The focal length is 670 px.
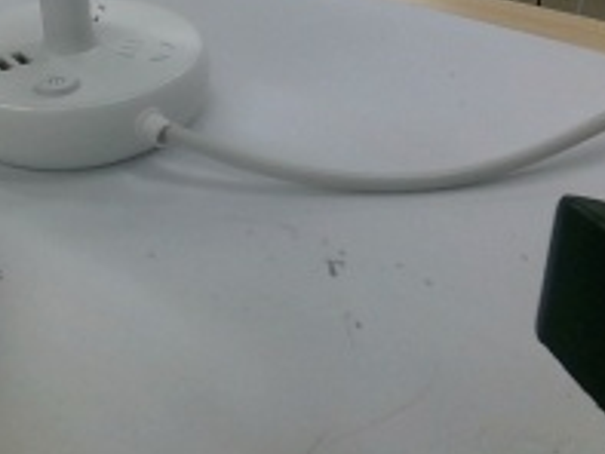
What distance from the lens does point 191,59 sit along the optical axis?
26.3 centimetres

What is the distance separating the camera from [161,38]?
0.911 ft

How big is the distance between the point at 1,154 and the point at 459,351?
17.2cm

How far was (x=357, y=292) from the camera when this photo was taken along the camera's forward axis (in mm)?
212

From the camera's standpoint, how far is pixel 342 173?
0.826 feet

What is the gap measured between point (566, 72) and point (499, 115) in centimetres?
6.0

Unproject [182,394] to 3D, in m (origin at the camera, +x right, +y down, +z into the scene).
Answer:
(-0.032, 0.044, 0.177)

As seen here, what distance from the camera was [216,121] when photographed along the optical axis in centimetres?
28.4

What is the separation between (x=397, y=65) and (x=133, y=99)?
0.491 feet

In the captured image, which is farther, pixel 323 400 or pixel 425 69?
pixel 425 69

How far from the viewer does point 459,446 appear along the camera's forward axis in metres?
0.175

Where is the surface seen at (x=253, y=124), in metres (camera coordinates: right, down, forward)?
(-0.021, -0.044, 0.285)

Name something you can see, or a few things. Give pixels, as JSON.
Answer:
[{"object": "cable", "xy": [468, 173]}]

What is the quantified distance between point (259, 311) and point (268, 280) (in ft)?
0.044

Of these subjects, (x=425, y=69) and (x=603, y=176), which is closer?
(x=603, y=176)

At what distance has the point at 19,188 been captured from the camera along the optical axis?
0.777 feet

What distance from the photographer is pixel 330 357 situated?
192 mm
